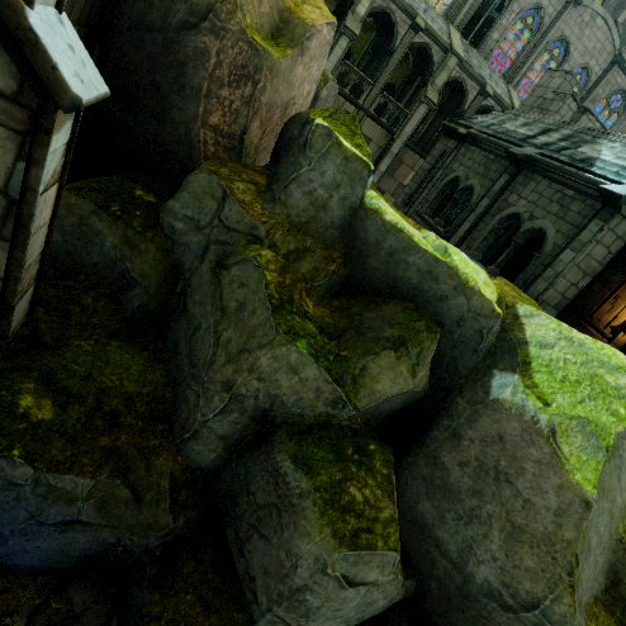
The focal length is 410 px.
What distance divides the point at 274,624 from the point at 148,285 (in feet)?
12.1

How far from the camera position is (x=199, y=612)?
12.1 feet

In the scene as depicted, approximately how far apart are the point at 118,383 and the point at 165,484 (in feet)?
3.54

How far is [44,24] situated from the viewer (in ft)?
8.74

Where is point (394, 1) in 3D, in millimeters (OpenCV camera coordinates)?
(4456, -16872, 20808)

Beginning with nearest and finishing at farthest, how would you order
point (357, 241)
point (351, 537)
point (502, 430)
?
1. point (351, 537)
2. point (502, 430)
3. point (357, 241)

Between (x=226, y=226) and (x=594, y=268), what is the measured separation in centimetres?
898

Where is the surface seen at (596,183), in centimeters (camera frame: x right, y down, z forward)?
(685, -314, 913)

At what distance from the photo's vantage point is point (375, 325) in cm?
458

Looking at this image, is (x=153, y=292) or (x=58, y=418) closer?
(x=58, y=418)

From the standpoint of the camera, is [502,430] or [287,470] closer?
[287,470]

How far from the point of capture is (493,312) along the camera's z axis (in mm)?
4453

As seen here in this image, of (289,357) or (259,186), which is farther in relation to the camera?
(259,186)

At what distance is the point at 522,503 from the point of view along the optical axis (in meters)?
3.95

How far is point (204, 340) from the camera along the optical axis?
14.2 feet

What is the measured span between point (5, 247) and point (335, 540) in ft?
11.4

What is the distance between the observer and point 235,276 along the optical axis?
14.4 ft

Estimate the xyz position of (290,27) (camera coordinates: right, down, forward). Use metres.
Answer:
(-0.32, -4.30, 5.91)

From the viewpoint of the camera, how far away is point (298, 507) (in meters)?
3.62

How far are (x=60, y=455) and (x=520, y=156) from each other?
41.6ft

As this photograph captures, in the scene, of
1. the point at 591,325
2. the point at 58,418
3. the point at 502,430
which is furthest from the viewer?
the point at 591,325

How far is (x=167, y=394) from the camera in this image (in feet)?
14.6

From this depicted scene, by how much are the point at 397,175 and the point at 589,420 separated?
2416 cm
